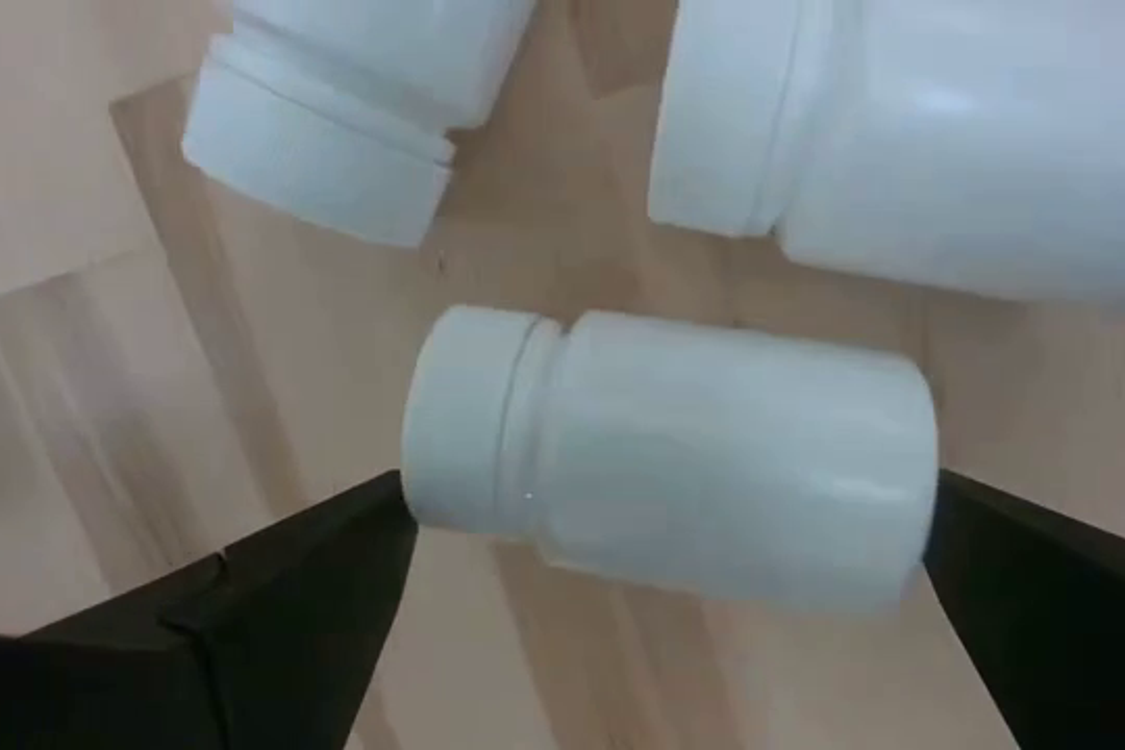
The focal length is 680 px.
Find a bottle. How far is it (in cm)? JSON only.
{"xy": [705, 459], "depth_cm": 8.6}
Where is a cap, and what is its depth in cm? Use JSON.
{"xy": [301, 144], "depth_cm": 8.7}
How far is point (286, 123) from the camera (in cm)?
8.6
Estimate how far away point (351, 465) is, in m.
0.13
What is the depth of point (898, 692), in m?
0.13
